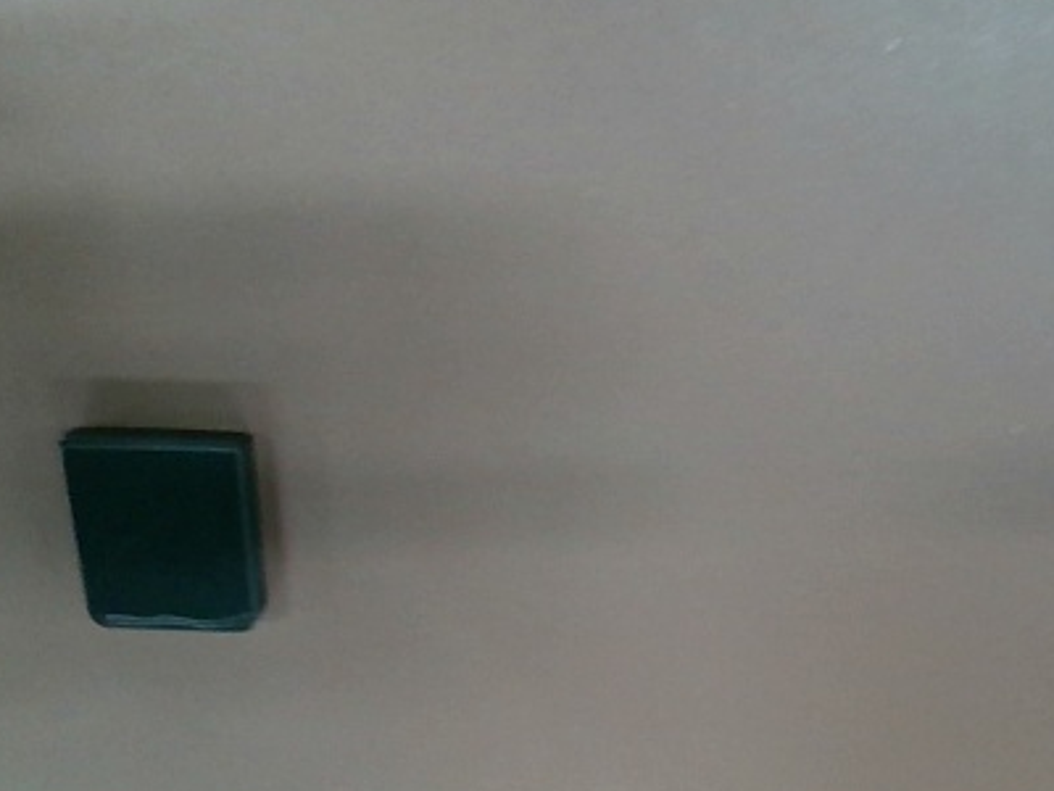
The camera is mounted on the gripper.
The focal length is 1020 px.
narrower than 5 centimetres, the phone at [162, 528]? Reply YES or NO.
NO
